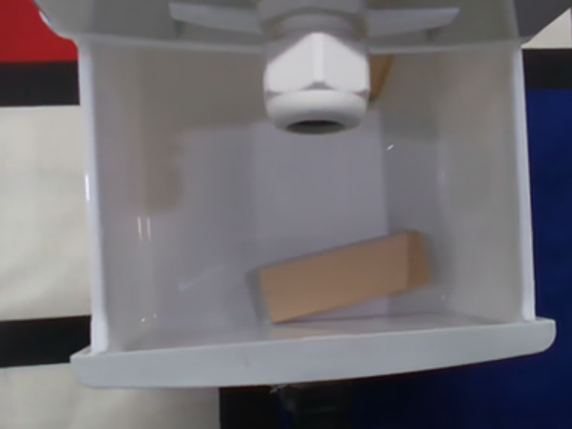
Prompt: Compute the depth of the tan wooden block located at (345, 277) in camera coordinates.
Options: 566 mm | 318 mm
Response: 318 mm

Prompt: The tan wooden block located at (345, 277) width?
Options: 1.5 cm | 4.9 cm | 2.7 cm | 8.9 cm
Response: 2.7 cm

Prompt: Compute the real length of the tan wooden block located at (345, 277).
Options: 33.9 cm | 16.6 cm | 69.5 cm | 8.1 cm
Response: 8.1 cm

